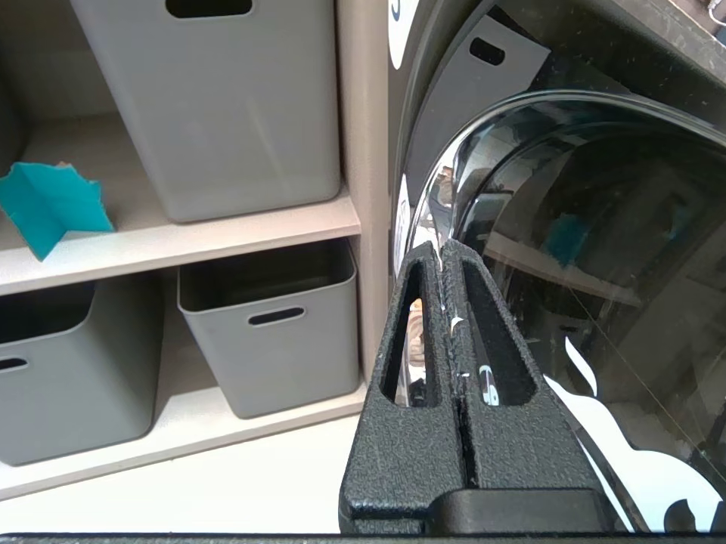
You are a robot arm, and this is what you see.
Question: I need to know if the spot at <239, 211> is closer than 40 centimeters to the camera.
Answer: no

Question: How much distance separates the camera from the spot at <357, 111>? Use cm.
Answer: Estimated at 53.4 centimeters.

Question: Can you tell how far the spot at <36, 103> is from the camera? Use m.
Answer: Its depth is about 0.868 meters.

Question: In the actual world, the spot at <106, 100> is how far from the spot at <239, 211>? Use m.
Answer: ~0.421 meters

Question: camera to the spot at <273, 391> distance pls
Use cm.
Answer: The depth is 85.8 centimeters.

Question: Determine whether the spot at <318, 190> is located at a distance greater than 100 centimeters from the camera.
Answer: no

